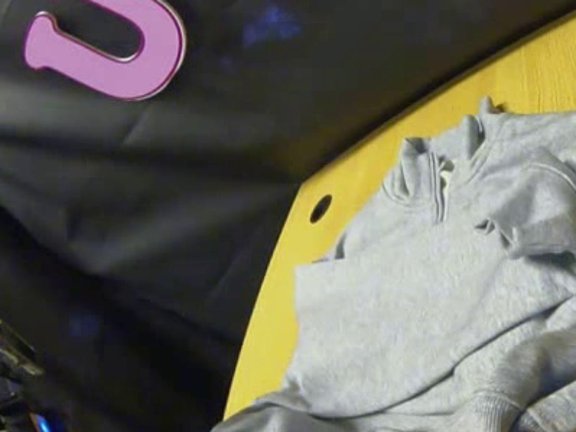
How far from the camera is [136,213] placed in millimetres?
859

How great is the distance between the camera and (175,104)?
707 mm

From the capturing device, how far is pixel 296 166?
798 millimetres

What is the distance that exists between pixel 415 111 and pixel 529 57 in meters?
0.20

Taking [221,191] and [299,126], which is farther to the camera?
[221,191]

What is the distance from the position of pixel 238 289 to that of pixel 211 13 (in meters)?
0.63

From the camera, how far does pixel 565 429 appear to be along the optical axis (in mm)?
115

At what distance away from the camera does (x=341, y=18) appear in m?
0.53

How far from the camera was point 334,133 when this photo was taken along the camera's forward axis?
2.365ft

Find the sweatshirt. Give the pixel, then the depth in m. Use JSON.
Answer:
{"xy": [497, 299], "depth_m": 0.256}

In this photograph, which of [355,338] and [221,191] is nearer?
[355,338]

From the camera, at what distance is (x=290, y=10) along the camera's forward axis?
0.54 metres

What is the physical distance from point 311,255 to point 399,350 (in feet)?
1.14

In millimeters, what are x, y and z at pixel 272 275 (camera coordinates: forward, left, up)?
(777, 29, -109)

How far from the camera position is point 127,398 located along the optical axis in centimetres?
108.4

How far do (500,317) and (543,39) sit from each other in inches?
17.76

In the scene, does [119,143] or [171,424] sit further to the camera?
[171,424]

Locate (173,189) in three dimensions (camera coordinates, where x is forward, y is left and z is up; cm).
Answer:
(82.7, 21.2, 5.4)
